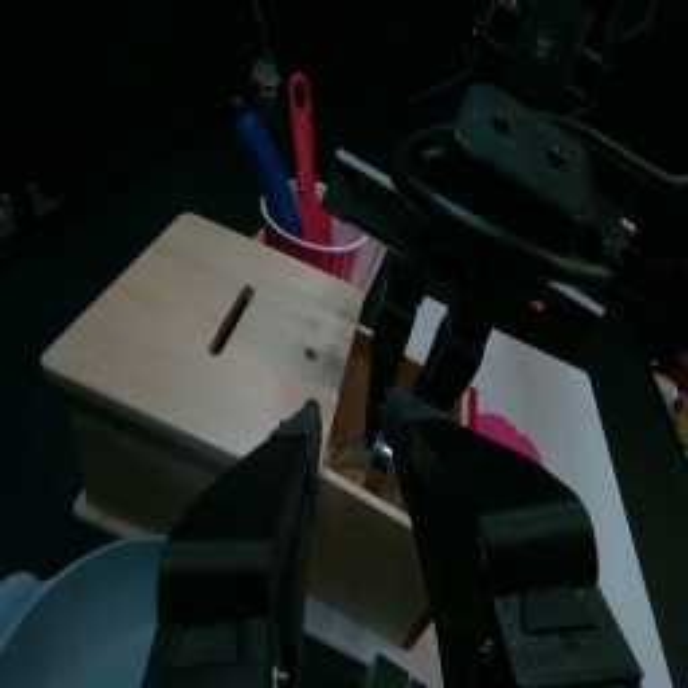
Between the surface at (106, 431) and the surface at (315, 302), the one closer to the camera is the surface at (106, 431).
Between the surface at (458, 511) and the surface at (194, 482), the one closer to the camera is the surface at (458, 511).
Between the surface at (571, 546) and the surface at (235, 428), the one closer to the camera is the surface at (571, 546).
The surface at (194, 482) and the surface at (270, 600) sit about 17.5 centimetres from each other.
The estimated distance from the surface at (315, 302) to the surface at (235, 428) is 10.5 centimetres.
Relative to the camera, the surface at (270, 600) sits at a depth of 7.0 centimetres.
